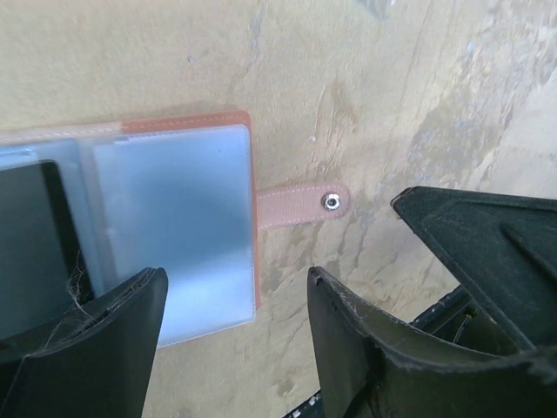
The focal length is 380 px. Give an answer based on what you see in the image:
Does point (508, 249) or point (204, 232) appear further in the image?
point (204, 232)

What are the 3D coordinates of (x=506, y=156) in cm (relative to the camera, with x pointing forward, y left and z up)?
(35.8, -21.0, 4.9)

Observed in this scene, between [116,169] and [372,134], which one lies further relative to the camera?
[372,134]

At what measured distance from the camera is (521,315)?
0.438ft

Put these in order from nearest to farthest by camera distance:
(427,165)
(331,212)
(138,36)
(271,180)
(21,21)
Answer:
1. (21,21)
2. (138,36)
3. (271,180)
4. (331,212)
5. (427,165)

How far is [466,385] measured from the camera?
0.05 meters

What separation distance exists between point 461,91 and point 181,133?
0.23 metres

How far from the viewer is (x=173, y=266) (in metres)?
0.16

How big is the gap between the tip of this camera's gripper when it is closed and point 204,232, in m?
0.03

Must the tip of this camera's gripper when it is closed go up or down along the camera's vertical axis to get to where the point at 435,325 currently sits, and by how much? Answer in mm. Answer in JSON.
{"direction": "down", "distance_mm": 76}

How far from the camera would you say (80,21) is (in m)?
0.13

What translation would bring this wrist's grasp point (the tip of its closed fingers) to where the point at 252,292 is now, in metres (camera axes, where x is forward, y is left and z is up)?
(0.048, -0.004, -0.017)

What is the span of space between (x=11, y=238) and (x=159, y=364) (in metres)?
0.10

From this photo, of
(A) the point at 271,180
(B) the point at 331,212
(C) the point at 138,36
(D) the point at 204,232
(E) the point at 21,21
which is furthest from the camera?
(B) the point at 331,212

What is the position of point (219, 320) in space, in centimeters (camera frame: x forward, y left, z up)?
(18.8, 3.0, -5.6)

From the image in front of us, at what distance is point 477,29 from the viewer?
0.28m

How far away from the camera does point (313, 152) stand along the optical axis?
21.0cm

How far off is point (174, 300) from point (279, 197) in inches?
3.01

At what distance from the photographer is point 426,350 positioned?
7.0 centimetres

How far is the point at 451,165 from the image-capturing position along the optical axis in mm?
302

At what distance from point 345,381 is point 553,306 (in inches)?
3.40

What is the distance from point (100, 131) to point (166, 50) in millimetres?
43

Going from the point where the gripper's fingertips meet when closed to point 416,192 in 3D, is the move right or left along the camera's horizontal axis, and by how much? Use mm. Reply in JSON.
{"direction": "right", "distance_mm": 70}

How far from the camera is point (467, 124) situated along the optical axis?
0.30 metres

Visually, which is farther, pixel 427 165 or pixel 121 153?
pixel 427 165

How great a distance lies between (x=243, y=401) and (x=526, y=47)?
0.36 m

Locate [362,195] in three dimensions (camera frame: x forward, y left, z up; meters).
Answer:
(0.244, -0.053, 0.009)
